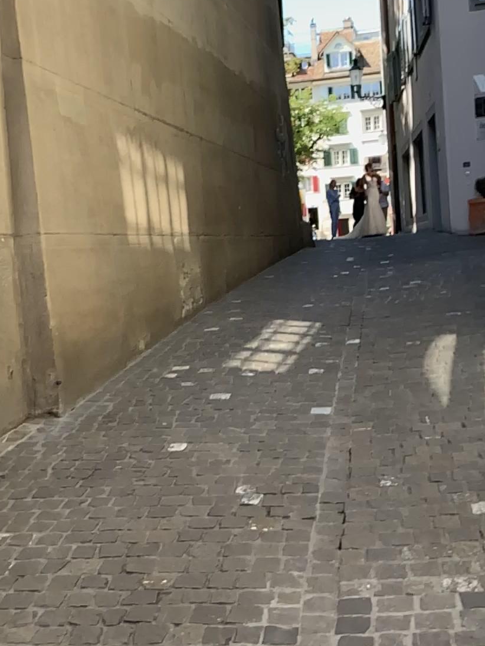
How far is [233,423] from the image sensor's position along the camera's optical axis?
184 inches

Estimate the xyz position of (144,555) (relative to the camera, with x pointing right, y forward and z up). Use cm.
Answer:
(-33, 325, -79)

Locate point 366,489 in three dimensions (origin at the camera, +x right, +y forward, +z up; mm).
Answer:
(480, 3692, -647)

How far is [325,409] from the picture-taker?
189 inches

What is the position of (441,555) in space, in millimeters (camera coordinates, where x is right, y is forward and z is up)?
(638, 3046, -747)

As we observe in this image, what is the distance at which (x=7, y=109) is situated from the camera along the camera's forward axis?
16.1 ft

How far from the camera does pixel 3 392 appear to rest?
478cm

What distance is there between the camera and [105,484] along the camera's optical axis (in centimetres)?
393

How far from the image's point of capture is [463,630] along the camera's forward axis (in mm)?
2579

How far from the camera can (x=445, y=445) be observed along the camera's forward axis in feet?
13.4

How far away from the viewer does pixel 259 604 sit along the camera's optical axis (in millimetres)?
2858

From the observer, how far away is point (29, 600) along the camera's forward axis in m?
2.99
